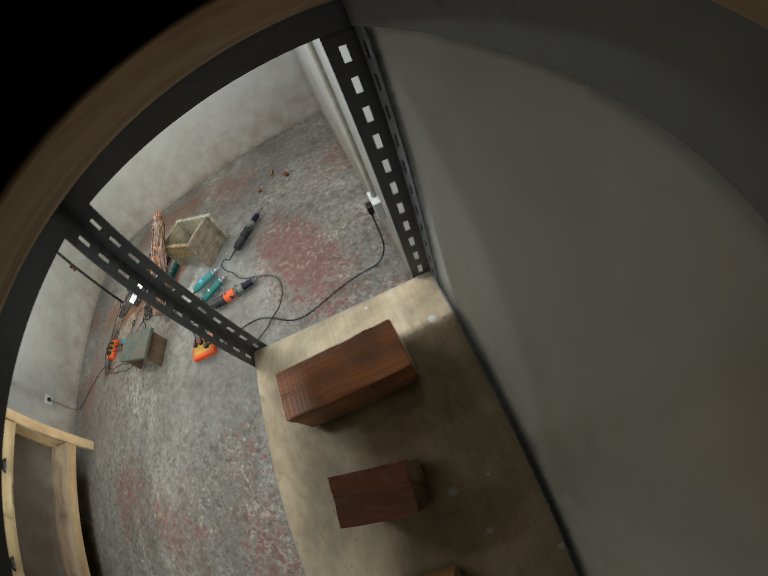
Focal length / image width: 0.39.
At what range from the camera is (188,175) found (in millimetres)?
2515

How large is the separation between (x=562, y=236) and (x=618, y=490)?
167 millimetres

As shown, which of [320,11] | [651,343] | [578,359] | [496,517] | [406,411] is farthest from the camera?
[406,411]

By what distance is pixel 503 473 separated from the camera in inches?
13.24

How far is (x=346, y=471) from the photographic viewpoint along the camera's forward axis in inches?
15.62

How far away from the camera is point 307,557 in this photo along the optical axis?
32.5 cm

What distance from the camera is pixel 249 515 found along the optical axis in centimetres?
85.7

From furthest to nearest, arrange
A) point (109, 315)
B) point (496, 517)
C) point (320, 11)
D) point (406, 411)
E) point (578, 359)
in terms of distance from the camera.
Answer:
point (109, 315), point (406, 411), point (496, 517), point (320, 11), point (578, 359)

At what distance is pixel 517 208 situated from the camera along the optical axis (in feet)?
0.470

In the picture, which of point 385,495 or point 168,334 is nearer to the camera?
point 385,495

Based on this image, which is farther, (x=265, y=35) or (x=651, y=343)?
(x=265, y=35)

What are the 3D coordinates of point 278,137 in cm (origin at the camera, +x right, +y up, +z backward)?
(-103.6, 147.8, -253.1)

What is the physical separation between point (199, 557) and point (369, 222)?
189.0 centimetres

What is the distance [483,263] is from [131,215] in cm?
385.1

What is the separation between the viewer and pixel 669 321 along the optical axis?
64 millimetres

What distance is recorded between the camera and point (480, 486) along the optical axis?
13.22 inches

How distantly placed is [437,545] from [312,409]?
27.3 centimetres

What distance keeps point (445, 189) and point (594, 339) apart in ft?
0.595

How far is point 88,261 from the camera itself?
7.385ft

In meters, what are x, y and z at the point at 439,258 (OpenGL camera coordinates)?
(0.083, 0.044, -0.438)

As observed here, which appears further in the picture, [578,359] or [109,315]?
[109,315]

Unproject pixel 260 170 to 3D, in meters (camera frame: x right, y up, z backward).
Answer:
(-1.046, 0.995, -2.230)

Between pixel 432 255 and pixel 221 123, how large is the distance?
289.8 centimetres
